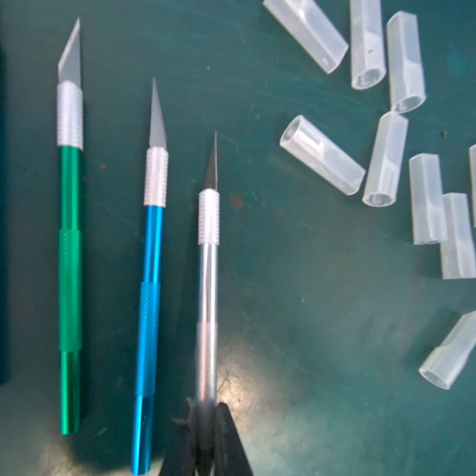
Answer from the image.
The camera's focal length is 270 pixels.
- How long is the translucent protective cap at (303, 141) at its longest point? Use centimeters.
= 4.1
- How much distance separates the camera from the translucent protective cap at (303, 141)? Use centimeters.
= 10.6
